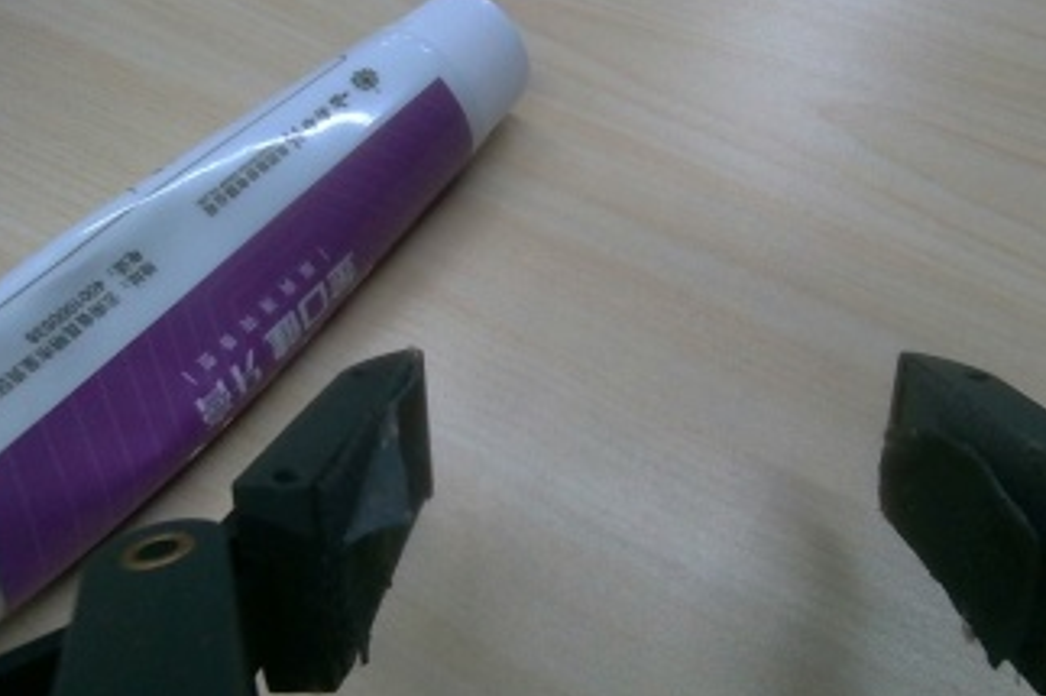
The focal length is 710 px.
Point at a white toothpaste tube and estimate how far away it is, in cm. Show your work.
Position in the image: (108, 354)
Endpoints: (91, 213), (248, 399)
Size in pixels = sqrt((248 - 91)**2 + (399 - 213)**2) = 243 px
Physical size ~ 3.7 cm
Distance from the camera = focal length * physical size / size in pixels = 710 * 3.7 / 243 = 10.8 cm
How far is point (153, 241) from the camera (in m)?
0.111
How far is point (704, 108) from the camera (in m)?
0.168
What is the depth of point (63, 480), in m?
0.102
